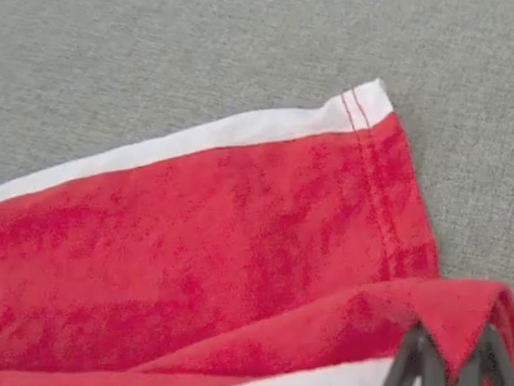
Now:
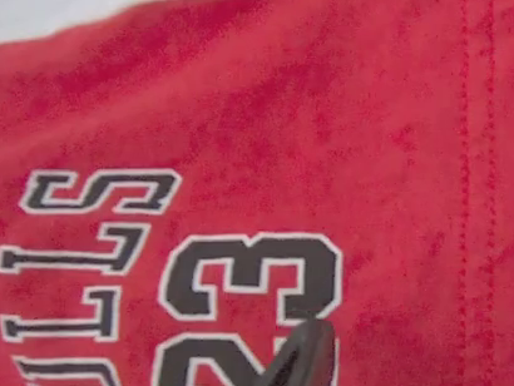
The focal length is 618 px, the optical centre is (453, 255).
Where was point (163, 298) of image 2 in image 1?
moved
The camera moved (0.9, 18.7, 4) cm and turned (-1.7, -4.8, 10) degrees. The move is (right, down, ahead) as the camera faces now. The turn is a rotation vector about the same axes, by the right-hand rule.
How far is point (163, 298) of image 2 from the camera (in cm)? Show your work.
Match in image 1: it moved, so can't triangulate
Depth by eye ≈ 11.6 cm
